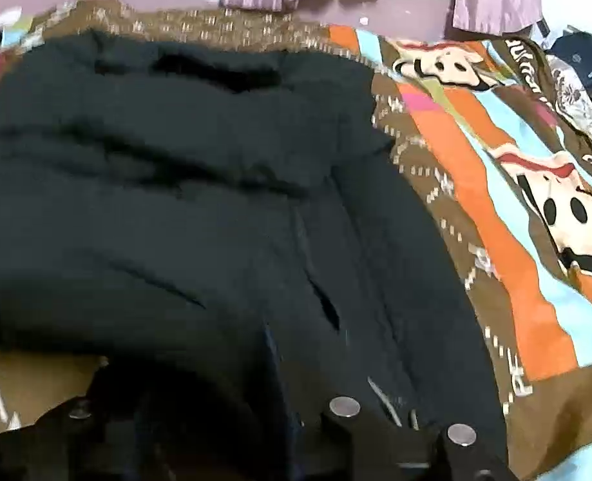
Prompt: how far away is the surface at 529,348 from the camera in this shot
(Unit: centimetres) No need to be exact.
Response: 26 centimeters

Prompt: What's the front-to-back distance from the surface at 487,365 to the surface at 294,93, relative to the camera in centimetres? No need to be exact.
Response: 26 centimeters

Prompt: Which is the more distant of the surface at 402,19 and the surface at 397,162?
Response: the surface at 402,19

Prompt: Tell me how far it is between the surface at 529,348 and the surface at 366,76. (Unit: centimetres) No need to be exact.
Response: 40 centimeters

Prompt: How much distance separates the camera from the surface at 366,76 in centimetres? No need to be exact.
Response: 51 centimeters

Prompt: Measure the surface at 294,93 to the surface at 397,162, straight line. (Unit: centimetres) No need to be exact.
Response: 16 centimeters

Prompt: Kindly provide the distance between the surface at 487,365 and the surface at 402,19. (Unit: centimetres) No need to be exact.
Response: 124 centimeters

